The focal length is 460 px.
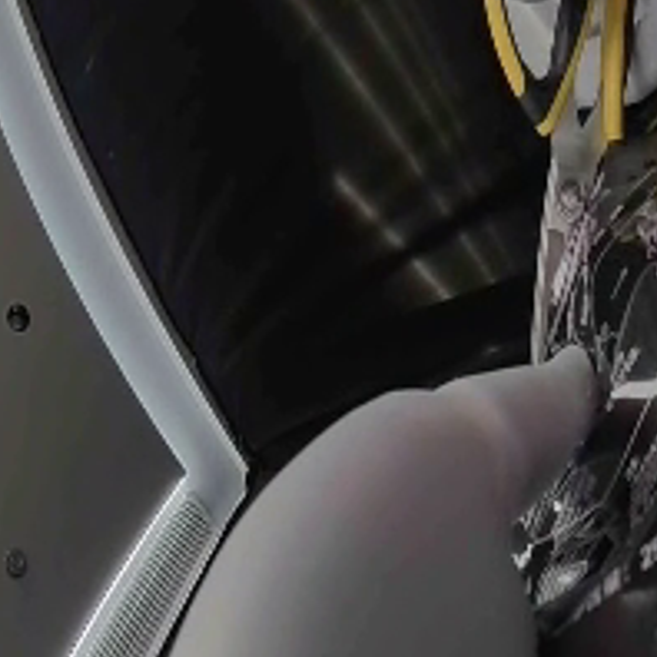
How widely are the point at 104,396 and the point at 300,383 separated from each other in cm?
62.1

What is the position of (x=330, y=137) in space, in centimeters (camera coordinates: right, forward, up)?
(-0.9, 120.6, 40.6)

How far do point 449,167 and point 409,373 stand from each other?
1.604 ft

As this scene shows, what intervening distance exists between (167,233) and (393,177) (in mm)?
702

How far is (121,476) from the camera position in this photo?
1371 mm

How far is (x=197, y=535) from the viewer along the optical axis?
149.8cm

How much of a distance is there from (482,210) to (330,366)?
59.8 cm

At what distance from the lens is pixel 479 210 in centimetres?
108.5

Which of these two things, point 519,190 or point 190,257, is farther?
point 190,257

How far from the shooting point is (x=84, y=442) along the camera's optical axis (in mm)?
1310

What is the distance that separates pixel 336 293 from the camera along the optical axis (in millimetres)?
1330

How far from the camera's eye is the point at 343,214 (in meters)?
1.250

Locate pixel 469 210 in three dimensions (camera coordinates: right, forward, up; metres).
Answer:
(0.341, 1.099, 0.248)

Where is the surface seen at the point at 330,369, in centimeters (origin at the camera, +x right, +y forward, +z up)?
(0.5, 141.8, -10.0)

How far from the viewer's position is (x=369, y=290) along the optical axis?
129.2cm

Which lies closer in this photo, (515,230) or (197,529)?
(515,230)

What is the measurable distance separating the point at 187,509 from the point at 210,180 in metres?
0.842

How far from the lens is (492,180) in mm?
1046

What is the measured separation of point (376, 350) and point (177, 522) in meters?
0.820

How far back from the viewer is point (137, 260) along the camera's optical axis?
1.451 metres
